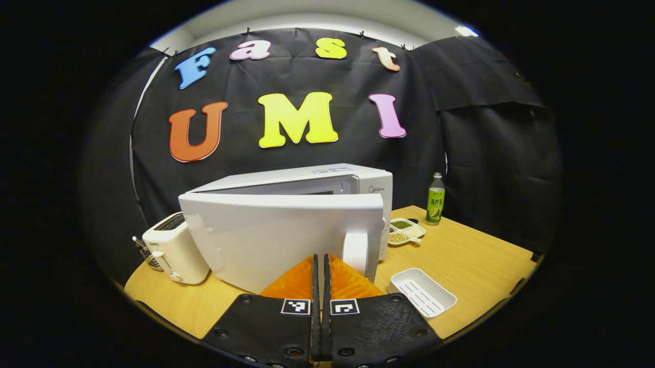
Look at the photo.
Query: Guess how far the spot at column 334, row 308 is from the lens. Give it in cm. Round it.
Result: 6 centimeters
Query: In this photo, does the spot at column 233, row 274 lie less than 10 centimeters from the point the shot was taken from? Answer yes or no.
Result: No
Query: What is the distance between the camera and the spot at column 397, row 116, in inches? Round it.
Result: 30 inches
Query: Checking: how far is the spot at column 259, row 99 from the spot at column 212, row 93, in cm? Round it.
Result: 27 centimeters
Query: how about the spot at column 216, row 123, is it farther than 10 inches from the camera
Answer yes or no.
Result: Yes
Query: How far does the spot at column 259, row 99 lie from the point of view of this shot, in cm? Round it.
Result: 62 centimeters
